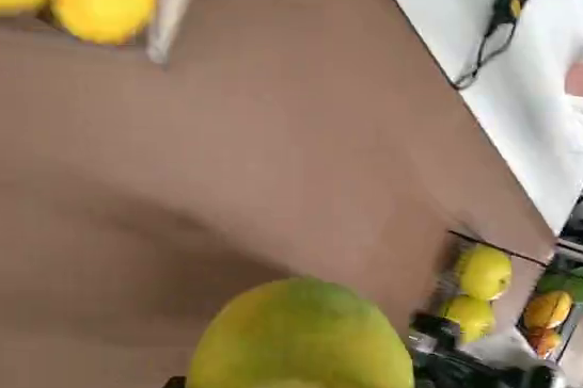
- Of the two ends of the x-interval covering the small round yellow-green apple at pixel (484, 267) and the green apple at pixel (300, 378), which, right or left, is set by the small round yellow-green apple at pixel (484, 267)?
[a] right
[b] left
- a
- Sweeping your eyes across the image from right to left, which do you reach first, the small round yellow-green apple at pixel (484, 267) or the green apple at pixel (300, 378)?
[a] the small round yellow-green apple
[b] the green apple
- a
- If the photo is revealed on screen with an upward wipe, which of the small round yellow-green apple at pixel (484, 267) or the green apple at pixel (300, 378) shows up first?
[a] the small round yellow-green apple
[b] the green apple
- b
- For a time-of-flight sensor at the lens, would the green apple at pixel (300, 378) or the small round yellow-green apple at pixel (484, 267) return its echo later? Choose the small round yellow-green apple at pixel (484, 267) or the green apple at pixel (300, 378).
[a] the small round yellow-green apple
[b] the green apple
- a
